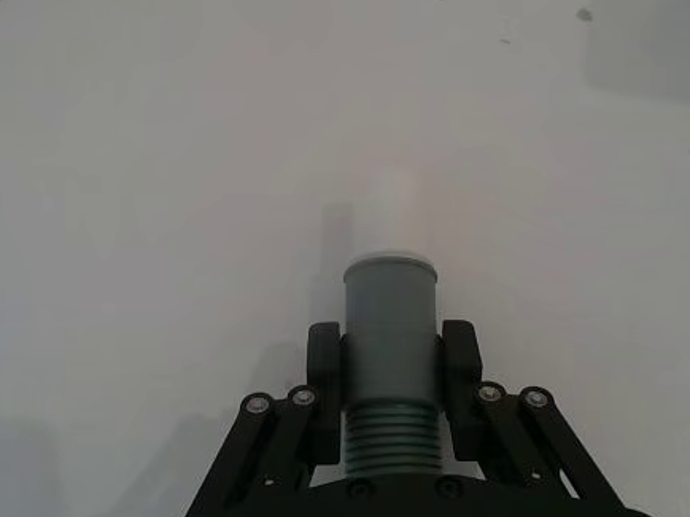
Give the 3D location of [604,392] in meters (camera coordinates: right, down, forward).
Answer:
(0.069, 0.035, 0.162)

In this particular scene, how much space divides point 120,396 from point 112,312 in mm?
27

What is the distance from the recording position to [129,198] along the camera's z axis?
21.3 centimetres

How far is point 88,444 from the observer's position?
177 millimetres

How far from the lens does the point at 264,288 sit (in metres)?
0.196

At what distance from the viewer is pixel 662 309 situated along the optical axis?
17.2 cm

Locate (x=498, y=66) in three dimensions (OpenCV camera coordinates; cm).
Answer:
(5.2, -6.5, 21.1)

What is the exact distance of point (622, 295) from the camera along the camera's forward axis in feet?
0.571

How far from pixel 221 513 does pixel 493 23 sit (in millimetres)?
185

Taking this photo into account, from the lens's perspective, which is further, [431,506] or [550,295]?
[550,295]

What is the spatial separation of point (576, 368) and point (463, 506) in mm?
77

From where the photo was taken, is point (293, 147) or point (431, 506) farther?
point (293, 147)

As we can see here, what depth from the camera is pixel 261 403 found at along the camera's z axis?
0.146 meters

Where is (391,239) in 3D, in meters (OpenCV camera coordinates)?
(0.013, -0.005, 0.172)

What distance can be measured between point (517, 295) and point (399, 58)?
3.80 inches

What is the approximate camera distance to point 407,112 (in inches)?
8.21

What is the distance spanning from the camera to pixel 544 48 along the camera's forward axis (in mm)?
214

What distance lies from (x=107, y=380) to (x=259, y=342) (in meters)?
0.046

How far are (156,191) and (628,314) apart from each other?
153 mm

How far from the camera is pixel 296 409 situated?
0.142m

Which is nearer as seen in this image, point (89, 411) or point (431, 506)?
point (431, 506)
